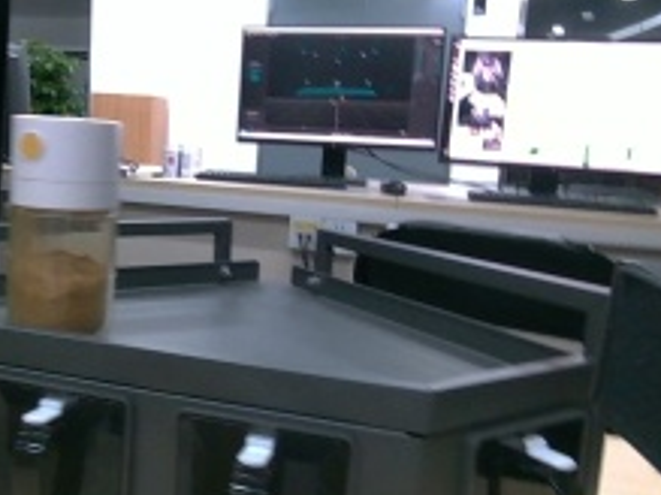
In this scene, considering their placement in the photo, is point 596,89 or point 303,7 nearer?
point 596,89

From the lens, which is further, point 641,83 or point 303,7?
point 303,7

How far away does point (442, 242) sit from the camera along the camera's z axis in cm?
109.5

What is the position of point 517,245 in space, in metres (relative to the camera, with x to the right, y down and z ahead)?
(0.274, -0.003, 1.055)

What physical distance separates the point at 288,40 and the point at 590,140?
0.884 metres

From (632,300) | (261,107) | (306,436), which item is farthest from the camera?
(261,107)

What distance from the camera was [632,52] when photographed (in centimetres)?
181.2

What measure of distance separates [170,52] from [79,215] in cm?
399.7

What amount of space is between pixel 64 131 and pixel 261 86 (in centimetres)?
182.3

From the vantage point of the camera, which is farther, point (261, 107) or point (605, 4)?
point (605, 4)

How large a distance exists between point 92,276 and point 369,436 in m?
0.141

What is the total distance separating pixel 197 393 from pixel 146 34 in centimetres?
413.4

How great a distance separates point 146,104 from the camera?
3.975m

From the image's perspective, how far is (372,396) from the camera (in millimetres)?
244

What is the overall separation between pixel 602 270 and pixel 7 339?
0.923 meters

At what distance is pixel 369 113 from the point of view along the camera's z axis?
2.009 metres

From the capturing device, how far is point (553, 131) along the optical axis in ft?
6.172

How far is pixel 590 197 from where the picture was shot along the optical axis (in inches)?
74.64

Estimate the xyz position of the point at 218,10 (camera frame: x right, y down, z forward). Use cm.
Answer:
(-67.8, -143.4, 390.8)

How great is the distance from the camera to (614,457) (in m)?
0.574

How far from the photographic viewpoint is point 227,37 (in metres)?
3.919

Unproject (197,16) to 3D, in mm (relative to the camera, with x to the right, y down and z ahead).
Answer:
(-813, -1412, 3929)

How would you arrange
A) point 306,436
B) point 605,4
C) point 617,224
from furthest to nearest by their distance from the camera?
point 605,4
point 617,224
point 306,436
